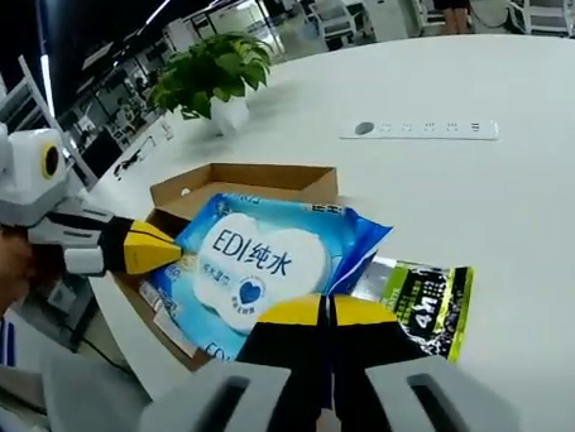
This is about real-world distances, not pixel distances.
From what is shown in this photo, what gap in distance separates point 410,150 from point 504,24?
9.026 ft

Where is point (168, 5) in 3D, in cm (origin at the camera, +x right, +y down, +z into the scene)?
(-313.8, -479.7, 443.0)

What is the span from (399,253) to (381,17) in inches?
121.08

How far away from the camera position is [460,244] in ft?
0.832

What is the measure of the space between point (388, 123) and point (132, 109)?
6433 millimetres

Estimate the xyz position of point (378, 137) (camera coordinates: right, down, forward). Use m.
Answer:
(0.162, -0.141, 0.442)

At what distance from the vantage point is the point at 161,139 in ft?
3.877

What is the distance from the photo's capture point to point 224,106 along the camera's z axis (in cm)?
71.4

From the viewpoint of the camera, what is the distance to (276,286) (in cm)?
14.8

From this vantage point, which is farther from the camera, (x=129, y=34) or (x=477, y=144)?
(x=129, y=34)

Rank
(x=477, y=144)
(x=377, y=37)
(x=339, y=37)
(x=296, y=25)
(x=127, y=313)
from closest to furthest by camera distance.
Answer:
(x=477, y=144) → (x=127, y=313) → (x=377, y=37) → (x=339, y=37) → (x=296, y=25)

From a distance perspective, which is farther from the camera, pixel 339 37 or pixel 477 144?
pixel 339 37

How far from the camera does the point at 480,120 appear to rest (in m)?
0.345

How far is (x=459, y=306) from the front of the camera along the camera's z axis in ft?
0.699

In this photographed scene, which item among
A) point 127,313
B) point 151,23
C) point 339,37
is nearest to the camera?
point 127,313

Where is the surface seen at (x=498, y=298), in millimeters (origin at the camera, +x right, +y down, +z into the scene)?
(203, 93, 195)

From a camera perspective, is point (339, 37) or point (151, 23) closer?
point (339, 37)

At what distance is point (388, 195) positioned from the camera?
0.352 meters

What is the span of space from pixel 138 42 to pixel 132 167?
20.249 ft

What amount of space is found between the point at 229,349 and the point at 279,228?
3.33 inches

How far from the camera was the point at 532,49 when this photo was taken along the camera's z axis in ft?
1.250

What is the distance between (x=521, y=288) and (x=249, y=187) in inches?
17.34

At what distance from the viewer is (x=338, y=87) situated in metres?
0.658
